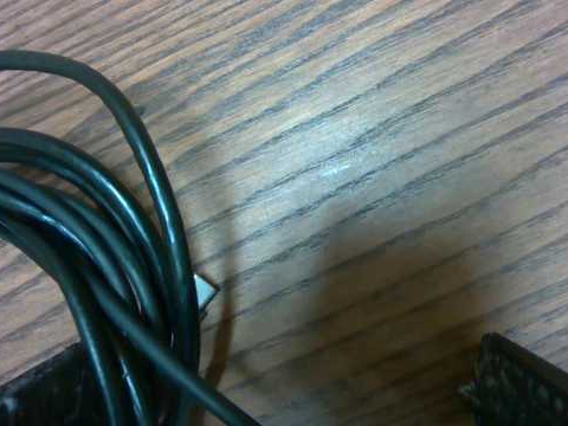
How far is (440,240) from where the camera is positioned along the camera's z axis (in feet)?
0.324

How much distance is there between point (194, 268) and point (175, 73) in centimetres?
5.8

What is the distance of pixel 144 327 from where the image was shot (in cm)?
8.9

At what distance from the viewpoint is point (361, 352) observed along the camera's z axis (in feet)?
0.331

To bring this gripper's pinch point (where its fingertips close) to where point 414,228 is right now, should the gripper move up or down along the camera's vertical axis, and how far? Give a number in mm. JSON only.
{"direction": "up", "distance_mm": 30}

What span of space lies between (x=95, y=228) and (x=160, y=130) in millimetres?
35

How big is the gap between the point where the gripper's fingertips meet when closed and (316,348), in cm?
0.9

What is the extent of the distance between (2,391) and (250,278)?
5.7 cm

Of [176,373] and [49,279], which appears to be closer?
[176,373]

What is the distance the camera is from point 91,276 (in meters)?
0.094

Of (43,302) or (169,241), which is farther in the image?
(43,302)

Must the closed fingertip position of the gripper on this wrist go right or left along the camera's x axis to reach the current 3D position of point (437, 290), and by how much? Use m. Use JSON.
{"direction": "right", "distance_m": 0.035}

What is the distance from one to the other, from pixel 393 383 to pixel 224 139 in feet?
0.267

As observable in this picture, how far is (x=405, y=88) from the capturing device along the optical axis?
4.05 inches

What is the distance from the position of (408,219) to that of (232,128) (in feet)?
0.183

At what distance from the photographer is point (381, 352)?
0.328 ft

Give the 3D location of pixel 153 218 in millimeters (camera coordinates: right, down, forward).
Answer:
(-38, 2, 115)

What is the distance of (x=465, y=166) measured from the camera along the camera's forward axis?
9.9cm

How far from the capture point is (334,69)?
0.351 feet

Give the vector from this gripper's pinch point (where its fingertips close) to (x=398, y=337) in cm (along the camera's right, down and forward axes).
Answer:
(2.5, -0.2, 0.5)

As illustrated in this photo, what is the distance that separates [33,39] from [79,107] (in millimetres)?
29

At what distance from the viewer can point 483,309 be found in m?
0.096

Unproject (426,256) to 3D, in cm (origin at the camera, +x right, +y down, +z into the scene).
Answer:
(3.8, 1.1, 9.9)

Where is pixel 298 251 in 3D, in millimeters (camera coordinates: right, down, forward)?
(4, 11, 106)

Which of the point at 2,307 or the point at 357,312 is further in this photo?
the point at 2,307
